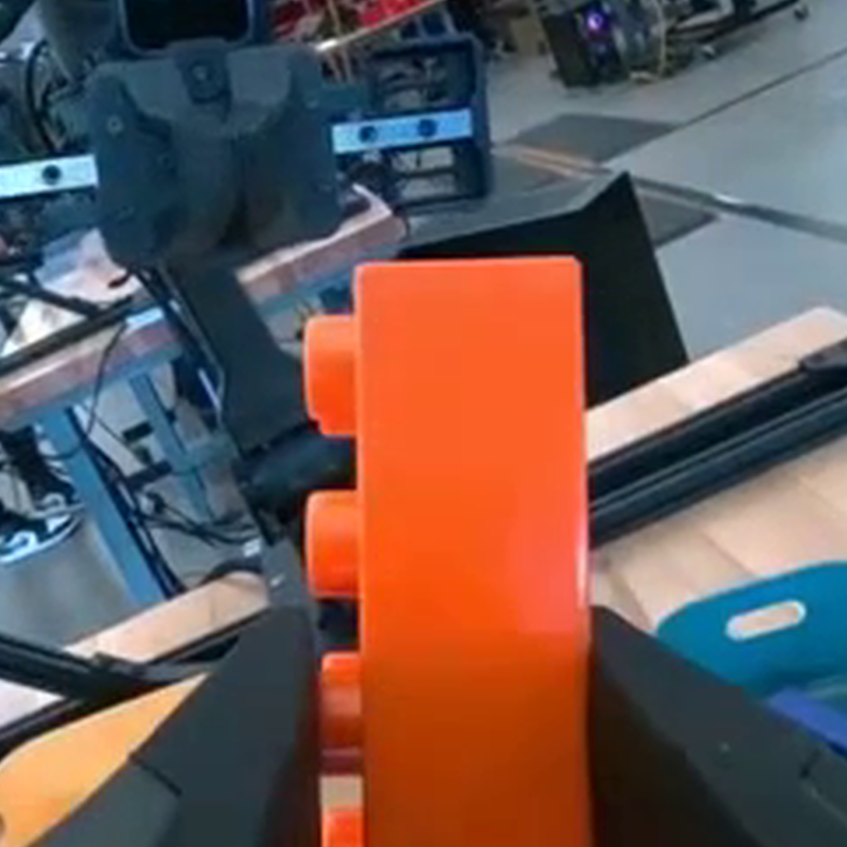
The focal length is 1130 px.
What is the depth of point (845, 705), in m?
0.48
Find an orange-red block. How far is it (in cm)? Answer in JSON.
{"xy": [453, 635], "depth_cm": 9.9}
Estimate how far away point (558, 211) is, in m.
2.52
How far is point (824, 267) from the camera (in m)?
3.12
